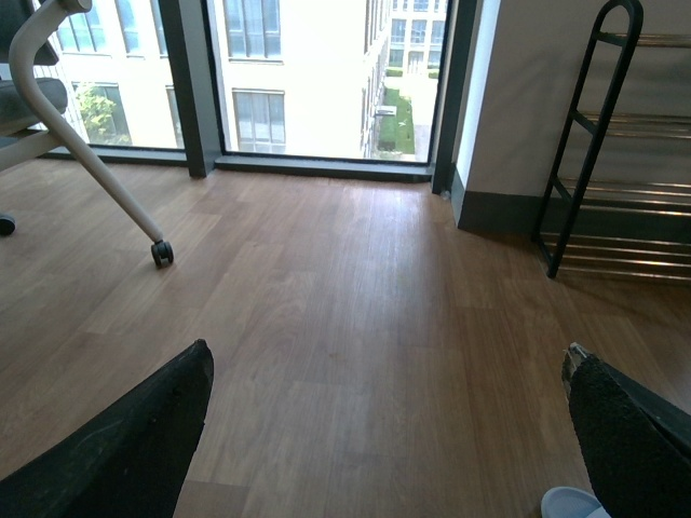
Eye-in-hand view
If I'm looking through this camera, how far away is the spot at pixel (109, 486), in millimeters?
64mm
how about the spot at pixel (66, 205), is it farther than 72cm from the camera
yes
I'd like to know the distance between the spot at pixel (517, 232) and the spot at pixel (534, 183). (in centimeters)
14.0cm
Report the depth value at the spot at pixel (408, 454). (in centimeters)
60.5cm
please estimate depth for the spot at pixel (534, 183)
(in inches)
43.8in
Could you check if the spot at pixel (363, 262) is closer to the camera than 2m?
yes
